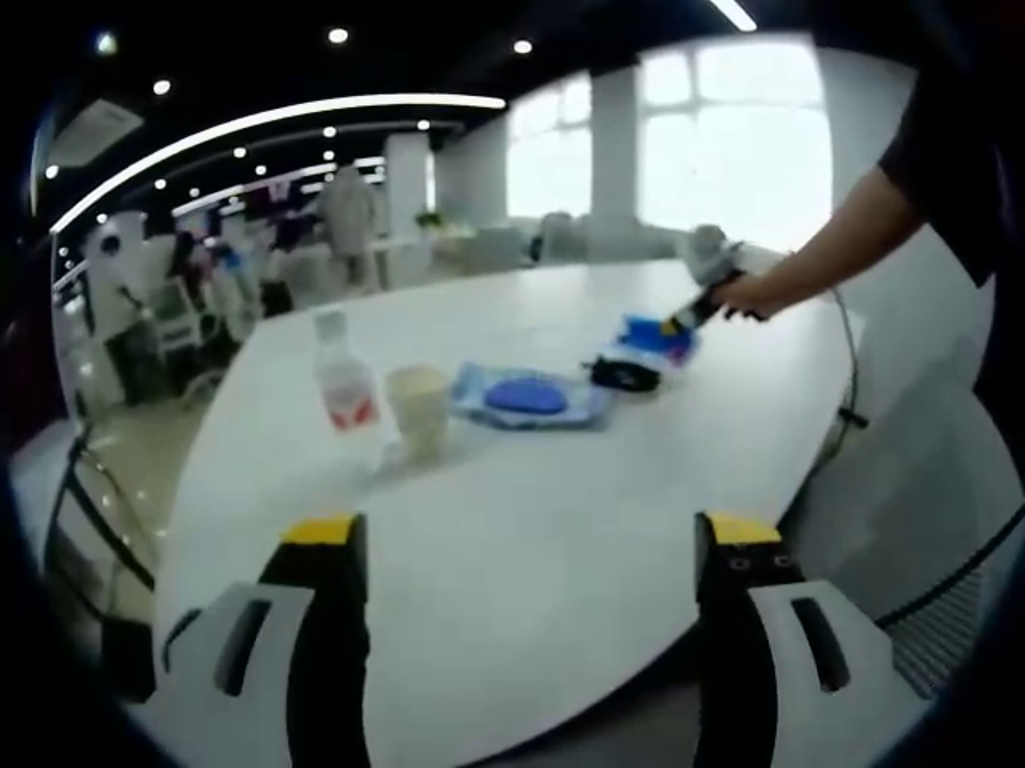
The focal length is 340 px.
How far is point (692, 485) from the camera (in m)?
0.31
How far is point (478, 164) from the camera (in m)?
4.77
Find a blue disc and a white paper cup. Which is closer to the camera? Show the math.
Blue disc: at (524, 396), depth ≈ 44.3 cm
White paper cup: at (414, 388), depth ≈ 32.8 cm
Comparison: 32.8 < 44.3
Answer: white paper cup
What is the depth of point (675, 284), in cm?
120.0
